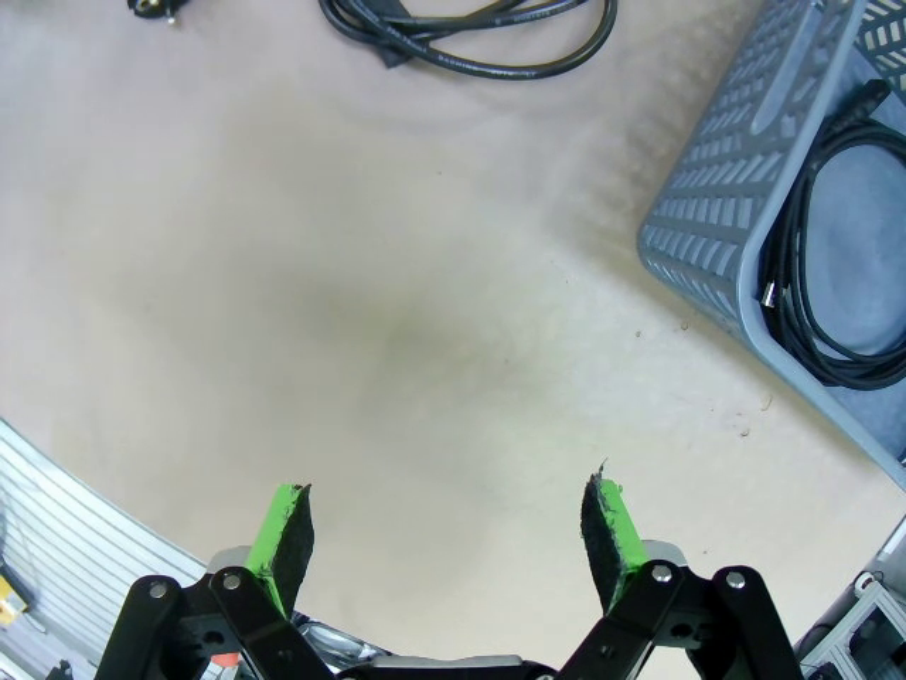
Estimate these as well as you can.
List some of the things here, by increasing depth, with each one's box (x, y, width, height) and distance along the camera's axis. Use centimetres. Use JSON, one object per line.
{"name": "gray plastic basket", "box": [638, 0, 268, 489], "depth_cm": 16.0}
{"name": "black coiled cable", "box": [319, 0, 298, 81], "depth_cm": 19.5}
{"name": "black coiled cable", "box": [760, 79, 146, 312], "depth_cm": 23.1}

